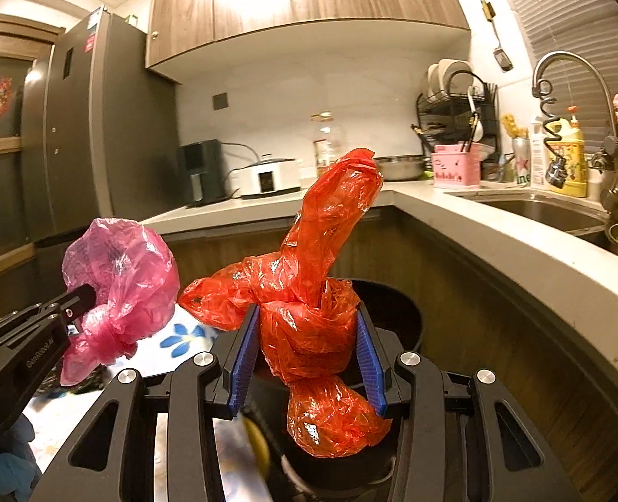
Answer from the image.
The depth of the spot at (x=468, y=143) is 587 mm.
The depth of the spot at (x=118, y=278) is 130 mm.
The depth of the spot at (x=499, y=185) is 699 mm.
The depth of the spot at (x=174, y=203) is 1214 mm.
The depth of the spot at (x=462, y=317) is 416 mm.
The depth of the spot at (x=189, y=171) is 1079 mm.
